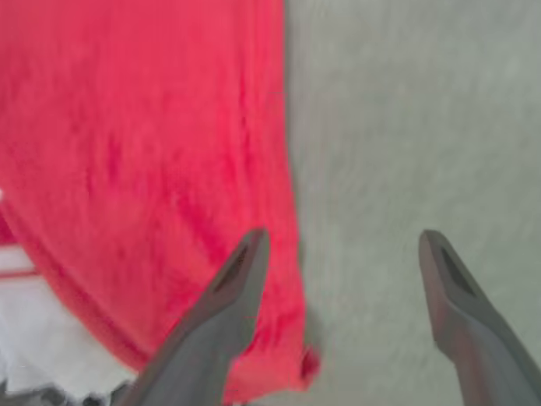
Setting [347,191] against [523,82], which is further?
[347,191]

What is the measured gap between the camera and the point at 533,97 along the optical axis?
0.451 feet

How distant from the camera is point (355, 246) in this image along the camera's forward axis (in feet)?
0.591

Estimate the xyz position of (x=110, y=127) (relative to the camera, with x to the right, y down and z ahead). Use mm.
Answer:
(-67, -32, 174)

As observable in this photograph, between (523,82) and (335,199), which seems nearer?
(523,82)

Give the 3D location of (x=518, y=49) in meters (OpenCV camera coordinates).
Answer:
(0.096, -0.060, 0.131)

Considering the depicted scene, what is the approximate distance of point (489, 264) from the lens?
171mm

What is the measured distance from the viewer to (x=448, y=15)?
0.439 feet

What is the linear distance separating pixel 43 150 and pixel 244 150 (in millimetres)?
87

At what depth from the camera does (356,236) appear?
17.9cm

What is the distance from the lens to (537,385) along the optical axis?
2.32 inches

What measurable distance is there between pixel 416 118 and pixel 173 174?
10.8 cm

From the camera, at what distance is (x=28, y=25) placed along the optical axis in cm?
16.3

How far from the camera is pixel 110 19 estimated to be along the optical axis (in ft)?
0.521

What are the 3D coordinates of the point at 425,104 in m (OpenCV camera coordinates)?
(0.065, -0.041, 0.153)

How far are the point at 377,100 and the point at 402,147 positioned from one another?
0.024 meters

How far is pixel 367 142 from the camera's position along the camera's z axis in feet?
0.548

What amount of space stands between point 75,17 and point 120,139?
5.1 centimetres

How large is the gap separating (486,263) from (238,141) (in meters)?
0.129

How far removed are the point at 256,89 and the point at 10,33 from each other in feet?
0.333
